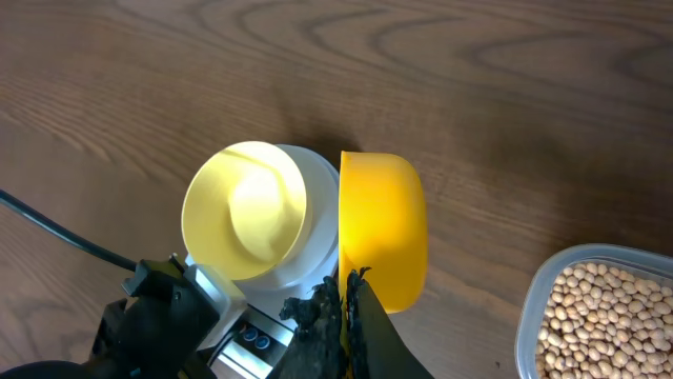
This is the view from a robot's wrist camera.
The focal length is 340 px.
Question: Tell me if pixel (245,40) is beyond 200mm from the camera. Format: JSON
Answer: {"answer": true}

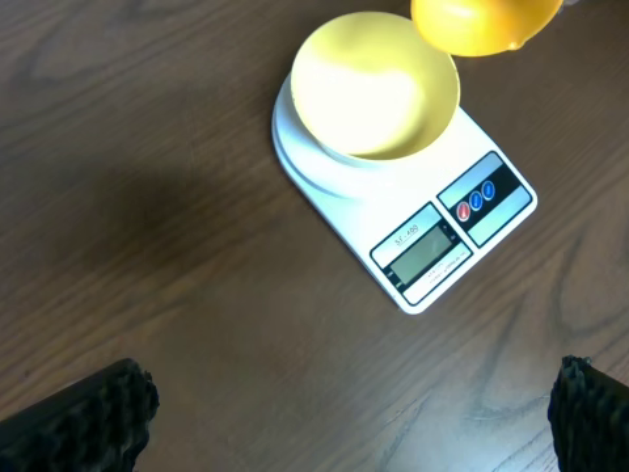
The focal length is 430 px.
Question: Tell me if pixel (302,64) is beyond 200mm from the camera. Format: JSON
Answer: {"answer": true}

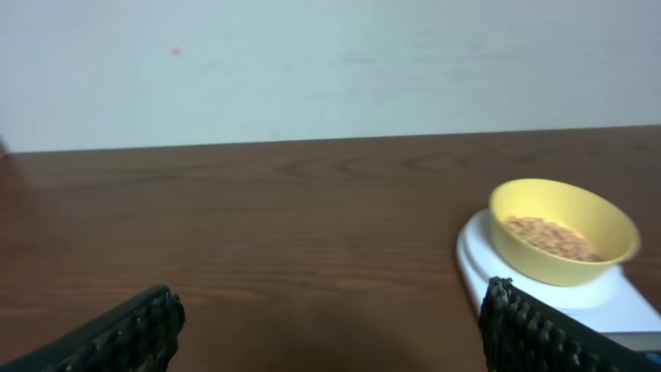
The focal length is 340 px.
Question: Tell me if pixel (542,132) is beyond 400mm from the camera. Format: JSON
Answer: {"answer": true}

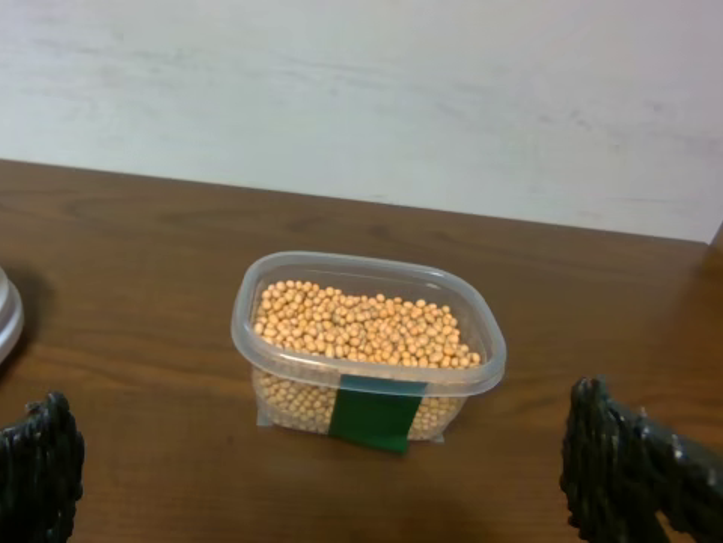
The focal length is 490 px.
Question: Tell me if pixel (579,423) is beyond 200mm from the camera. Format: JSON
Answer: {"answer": false}

